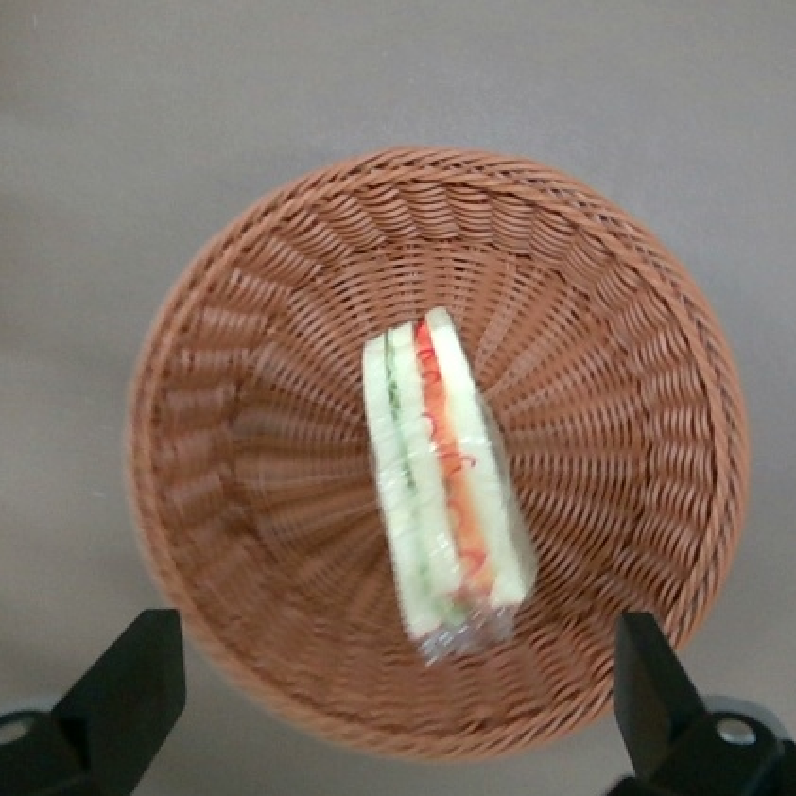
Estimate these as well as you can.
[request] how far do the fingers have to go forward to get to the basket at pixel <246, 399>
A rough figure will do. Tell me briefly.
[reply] 23 centimeters in the pointing direction.
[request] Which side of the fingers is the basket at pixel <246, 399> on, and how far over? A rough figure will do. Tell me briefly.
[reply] 10 centimeters left, roughly.
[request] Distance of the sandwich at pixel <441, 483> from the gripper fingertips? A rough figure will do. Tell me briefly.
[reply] roughly 13 centimeters
